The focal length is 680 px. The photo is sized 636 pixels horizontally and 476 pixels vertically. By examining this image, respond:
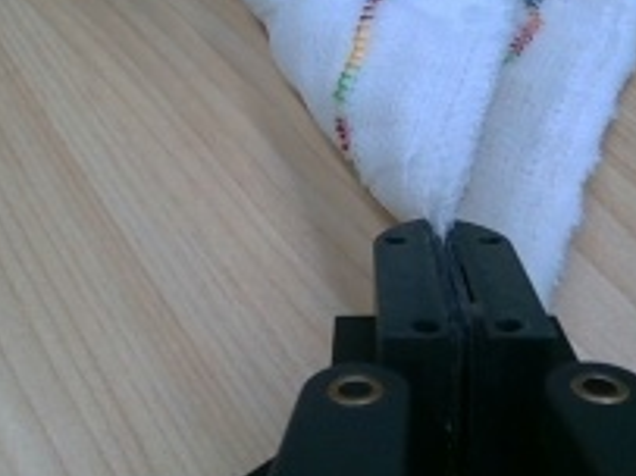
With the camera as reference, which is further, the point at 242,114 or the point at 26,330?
the point at 242,114

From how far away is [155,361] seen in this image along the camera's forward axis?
13.3 cm

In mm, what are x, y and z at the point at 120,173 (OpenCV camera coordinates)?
(-43, -14, 155)

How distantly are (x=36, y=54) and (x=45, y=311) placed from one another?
0.232 ft

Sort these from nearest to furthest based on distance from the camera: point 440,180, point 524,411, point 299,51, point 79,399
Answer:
point 524,411 < point 440,180 < point 79,399 < point 299,51

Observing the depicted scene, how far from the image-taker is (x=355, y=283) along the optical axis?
0.464 ft

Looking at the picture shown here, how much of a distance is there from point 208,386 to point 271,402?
0.012m

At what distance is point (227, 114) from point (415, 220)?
0.071 m

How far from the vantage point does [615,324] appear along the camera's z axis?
13.7cm

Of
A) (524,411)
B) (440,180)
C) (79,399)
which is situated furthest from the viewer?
(79,399)

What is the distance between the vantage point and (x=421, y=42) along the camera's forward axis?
12.2 cm

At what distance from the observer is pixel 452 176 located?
10.7 centimetres

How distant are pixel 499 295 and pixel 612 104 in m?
0.105

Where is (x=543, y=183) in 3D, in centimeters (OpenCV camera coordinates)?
(5.0, -1.2, 14.5)

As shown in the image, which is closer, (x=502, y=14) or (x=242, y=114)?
(x=502, y=14)

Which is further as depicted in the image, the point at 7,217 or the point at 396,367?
the point at 7,217

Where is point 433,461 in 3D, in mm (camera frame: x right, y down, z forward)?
(13, 25, 75)

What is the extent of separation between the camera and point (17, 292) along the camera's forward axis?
0.459 ft

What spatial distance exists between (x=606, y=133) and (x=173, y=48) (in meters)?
0.110

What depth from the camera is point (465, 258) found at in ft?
0.302

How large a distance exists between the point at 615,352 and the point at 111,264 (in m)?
0.104

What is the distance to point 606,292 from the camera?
0.460ft

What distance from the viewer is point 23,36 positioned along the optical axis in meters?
0.176
